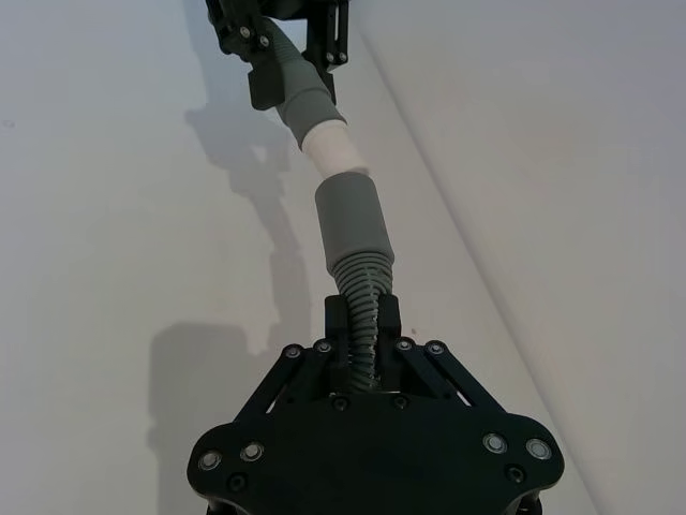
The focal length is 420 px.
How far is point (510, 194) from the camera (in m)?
0.53
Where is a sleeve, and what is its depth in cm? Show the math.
Pixel: (329, 145)
Edge pixels: (317, 124), (341, 172)
Size in the image = sqrt((341 - 317)**2 + (172 - 124)**2) = 54 px
True size ~ 2.4 cm
Depth = focal length * true size / size in the image = 420 * 2.4 / 54 = 18.7 cm
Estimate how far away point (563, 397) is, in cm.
43.3
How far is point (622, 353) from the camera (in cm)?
41.0
